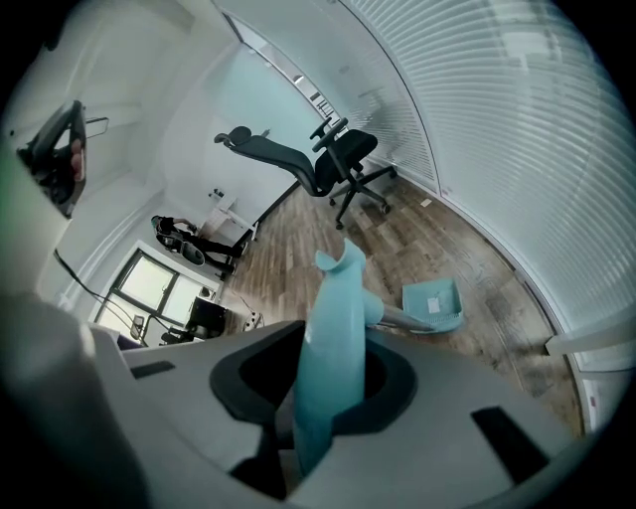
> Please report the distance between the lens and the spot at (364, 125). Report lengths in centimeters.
99.6 cm
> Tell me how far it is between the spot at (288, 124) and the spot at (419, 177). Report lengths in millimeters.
2121 mm
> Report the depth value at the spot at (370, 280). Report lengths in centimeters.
82.3 cm
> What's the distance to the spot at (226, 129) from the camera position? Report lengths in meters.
1.754 m
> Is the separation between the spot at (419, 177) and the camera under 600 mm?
No
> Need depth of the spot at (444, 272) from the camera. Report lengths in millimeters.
568 mm
